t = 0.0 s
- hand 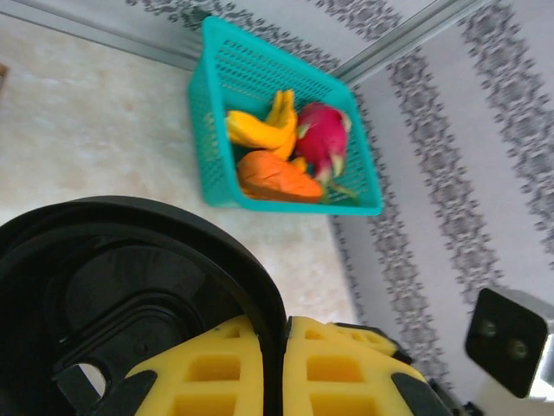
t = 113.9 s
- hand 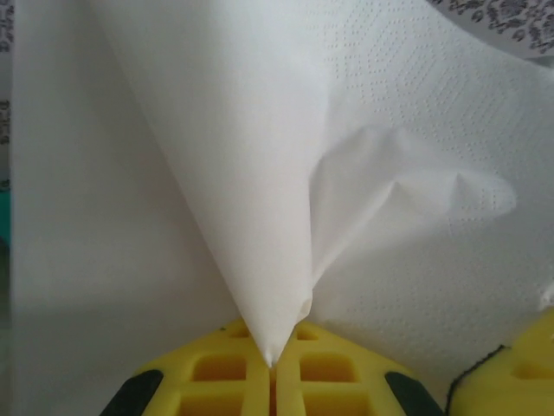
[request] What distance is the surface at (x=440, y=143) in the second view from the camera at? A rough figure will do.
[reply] about 121 mm
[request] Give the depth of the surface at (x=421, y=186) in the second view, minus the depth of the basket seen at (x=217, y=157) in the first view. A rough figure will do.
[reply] -305 mm
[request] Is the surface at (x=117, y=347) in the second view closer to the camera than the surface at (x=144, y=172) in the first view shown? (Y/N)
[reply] Y
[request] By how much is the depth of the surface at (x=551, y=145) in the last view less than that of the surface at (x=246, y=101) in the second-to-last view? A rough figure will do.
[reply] 474 mm
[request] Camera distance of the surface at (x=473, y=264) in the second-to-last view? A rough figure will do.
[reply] about 572 mm
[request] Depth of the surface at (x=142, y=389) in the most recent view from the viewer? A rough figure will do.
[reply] about 58 mm
